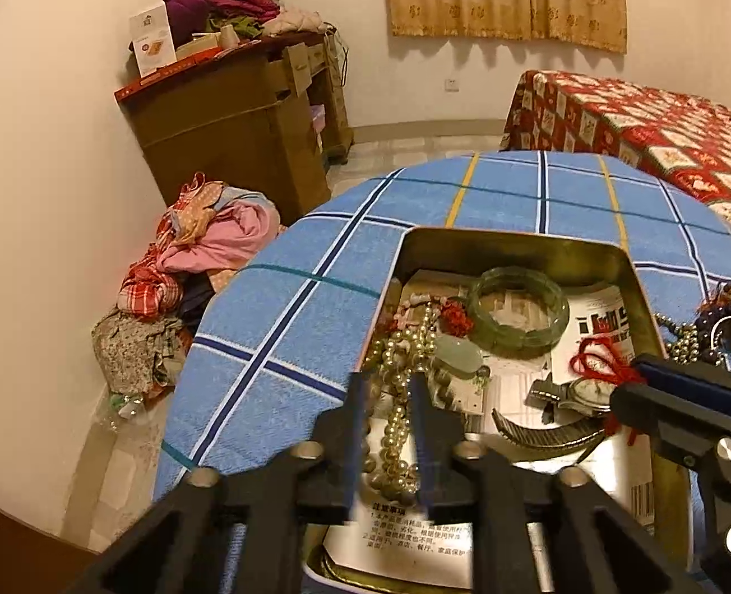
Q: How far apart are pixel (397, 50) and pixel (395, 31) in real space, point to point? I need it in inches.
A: 5.5 inches
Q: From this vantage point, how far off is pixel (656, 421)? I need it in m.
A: 0.074 meters
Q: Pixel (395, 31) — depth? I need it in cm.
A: 151.2 centimeters
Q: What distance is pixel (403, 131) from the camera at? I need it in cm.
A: 202.3 centimeters
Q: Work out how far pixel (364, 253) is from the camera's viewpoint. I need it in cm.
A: 26.3 centimeters
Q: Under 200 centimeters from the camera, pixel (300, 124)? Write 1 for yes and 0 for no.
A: 1
